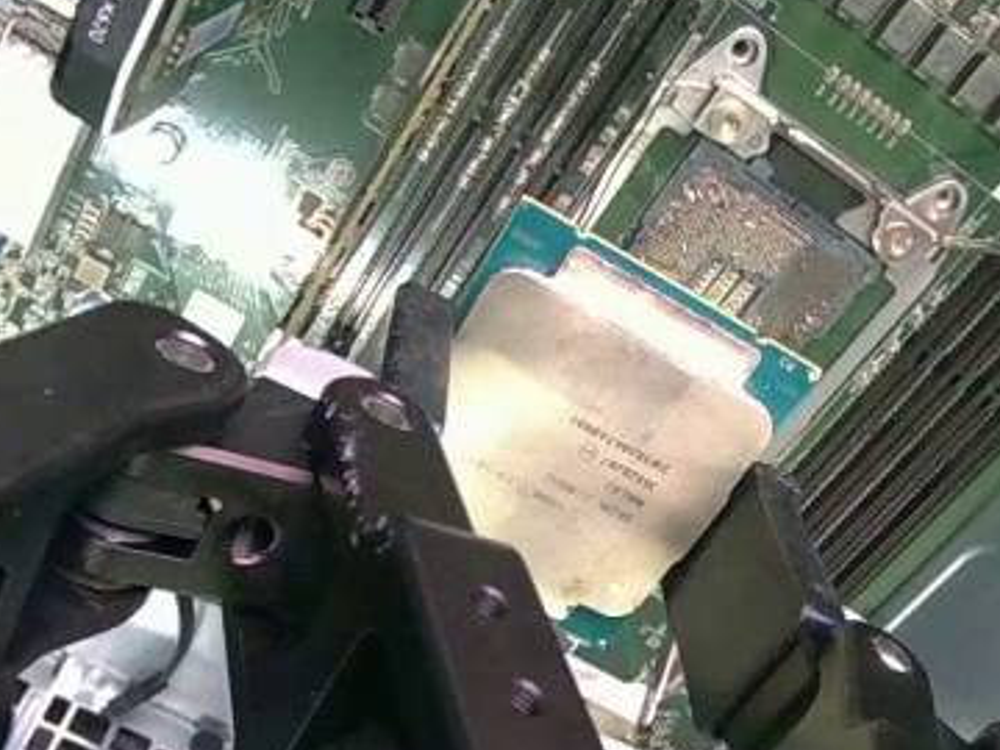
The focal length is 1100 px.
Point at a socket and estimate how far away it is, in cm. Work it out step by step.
Position in the image: (762, 231)
Opposite edges: (659, 190), (848, 312)
Size in pixels = sqrt((848 - 659)**2 + (312 - 190)**2) = 225 px
Physical size ~ 5.3 cm
Depth = focal length * physical size / size in pixels = 1100 * 5.3 / 225 = 25.9 cm
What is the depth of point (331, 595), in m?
0.097
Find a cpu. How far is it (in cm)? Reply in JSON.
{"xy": [601, 481], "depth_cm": 14.6}
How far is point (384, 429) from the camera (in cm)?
10.8
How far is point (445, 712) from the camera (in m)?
0.073
